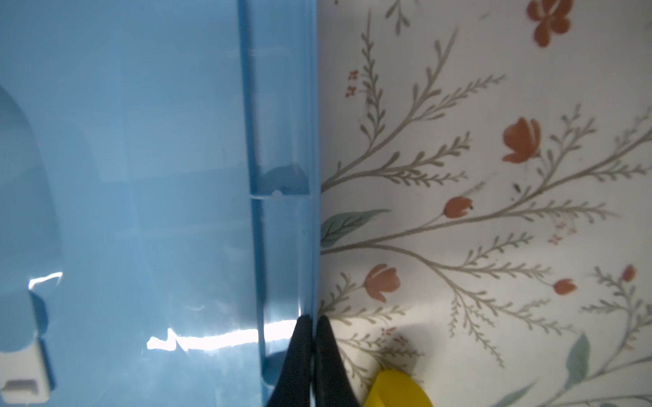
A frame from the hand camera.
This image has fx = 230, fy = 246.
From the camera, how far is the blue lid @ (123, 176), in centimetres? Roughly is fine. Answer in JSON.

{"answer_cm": 8}

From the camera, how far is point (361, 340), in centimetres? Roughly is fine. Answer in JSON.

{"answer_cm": 10}

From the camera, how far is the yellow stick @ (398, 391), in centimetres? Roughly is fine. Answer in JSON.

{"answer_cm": 9}

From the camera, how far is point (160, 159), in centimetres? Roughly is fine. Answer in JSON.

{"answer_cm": 8}

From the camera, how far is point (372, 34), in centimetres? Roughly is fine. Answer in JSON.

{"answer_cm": 8}

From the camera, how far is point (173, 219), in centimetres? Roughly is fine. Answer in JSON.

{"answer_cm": 9}

